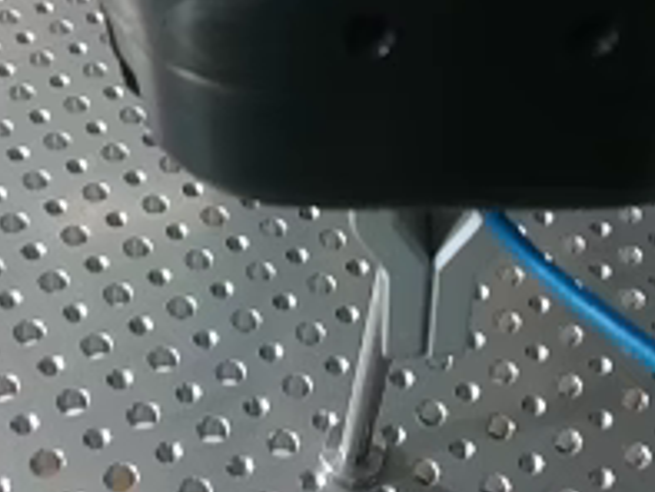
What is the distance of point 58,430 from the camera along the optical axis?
10.92 inches

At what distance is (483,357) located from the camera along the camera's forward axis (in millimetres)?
307

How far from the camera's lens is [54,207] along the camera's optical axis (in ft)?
1.100

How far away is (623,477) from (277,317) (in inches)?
4.41

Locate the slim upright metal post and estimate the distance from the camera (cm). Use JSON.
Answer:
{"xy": [364, 403], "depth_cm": 25.5}

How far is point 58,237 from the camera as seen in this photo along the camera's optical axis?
324 millimetres

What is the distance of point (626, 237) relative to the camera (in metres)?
0.348

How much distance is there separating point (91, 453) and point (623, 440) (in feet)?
0.498

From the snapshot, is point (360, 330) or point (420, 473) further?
point (360, 330)

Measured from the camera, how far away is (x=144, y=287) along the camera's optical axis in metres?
0.313

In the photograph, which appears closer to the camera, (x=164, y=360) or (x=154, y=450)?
(x=154, y=450)

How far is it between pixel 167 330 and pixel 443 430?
8.7 cm

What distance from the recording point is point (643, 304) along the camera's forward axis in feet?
1.080

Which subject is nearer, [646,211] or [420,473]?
[420,473]

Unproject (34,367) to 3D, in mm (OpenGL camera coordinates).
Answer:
(-84, -35, -290)

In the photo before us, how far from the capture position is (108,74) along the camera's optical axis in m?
0.379

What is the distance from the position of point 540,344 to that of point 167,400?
0.116 meters

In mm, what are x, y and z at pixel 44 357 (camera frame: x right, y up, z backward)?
(-82, -32, -293)
